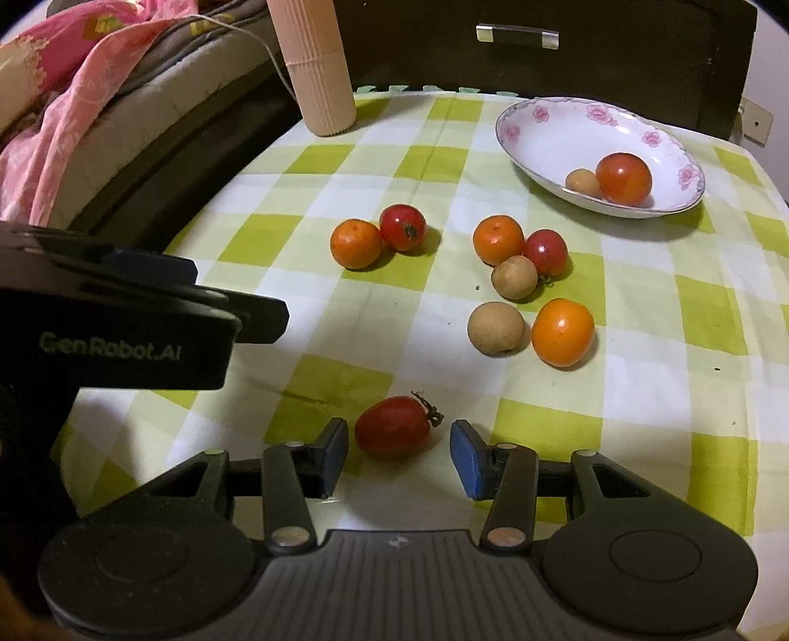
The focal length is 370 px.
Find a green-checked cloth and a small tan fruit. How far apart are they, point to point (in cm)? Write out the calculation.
Green-checked cloth: pixel (680, 395), depth ≈ 15.6 cm
Small tan fruit: pixel (497, 328), depth ≈ 17.5 cm
Offset across the image ≈ 11.2 cm
Depth offset = 17.5 - 15.6 = 1.9 cm
Distance = sqrt(offset across the image^2 + depth offset^2) = sqrt(11.2^2 + 1.9^2) = 11.4 cm
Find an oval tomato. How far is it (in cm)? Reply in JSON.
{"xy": [395, 428], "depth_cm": 14.3}
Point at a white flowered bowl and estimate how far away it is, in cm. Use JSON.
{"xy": [549, 136], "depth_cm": 27.3}
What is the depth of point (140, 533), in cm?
4.7
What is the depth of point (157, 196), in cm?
26.7
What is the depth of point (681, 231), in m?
0.210
